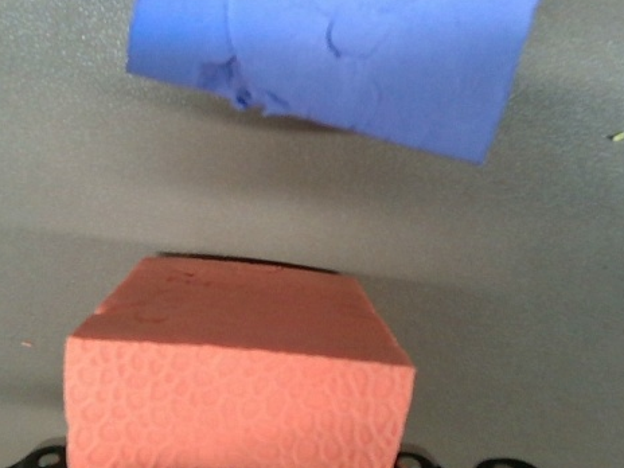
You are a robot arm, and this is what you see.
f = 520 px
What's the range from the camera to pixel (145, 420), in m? roughly 0.092 meters
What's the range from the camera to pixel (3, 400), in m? roughly 0.162 meters
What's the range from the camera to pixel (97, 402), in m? roughly 0.090 meters
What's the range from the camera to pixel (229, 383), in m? roughly 0.092 meters
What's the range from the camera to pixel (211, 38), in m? roughly 0.082 meters
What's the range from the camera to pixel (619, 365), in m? roughly 0.169 meters
